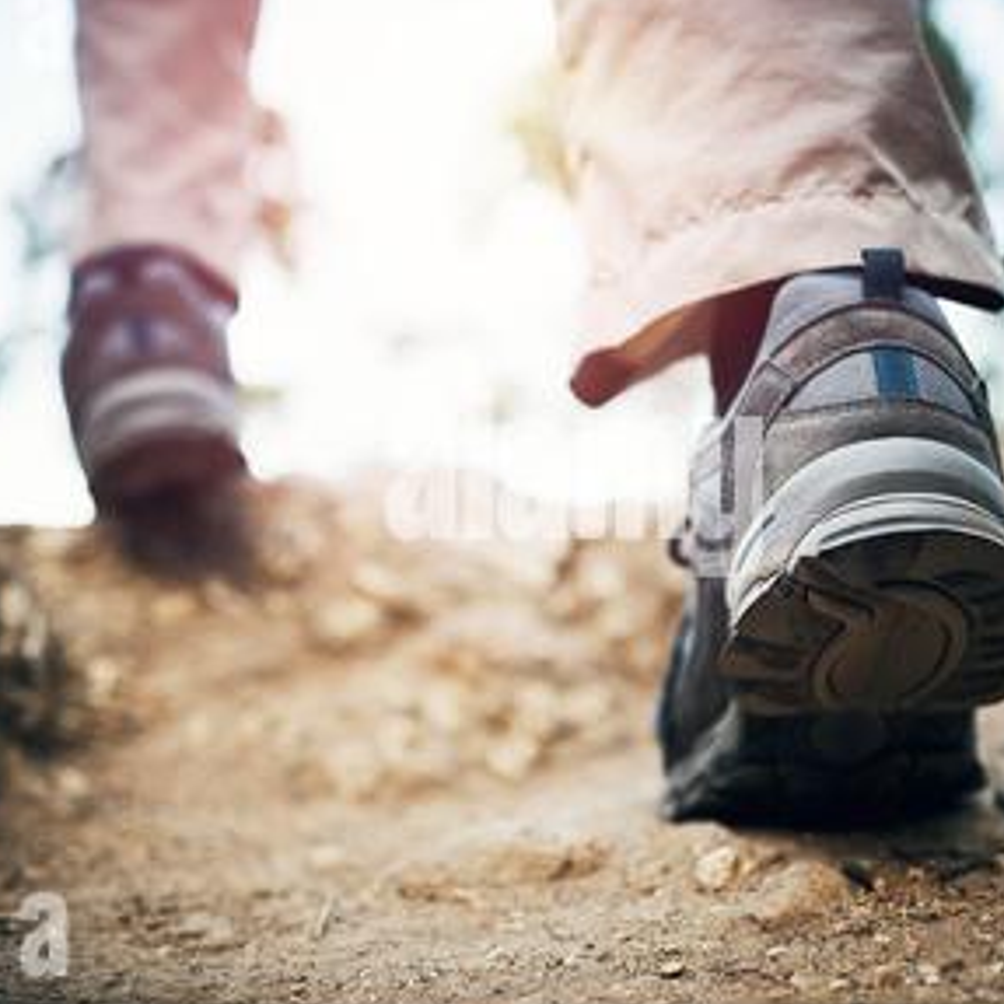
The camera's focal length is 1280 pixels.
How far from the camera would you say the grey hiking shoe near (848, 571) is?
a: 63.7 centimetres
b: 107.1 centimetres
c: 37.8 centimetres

c

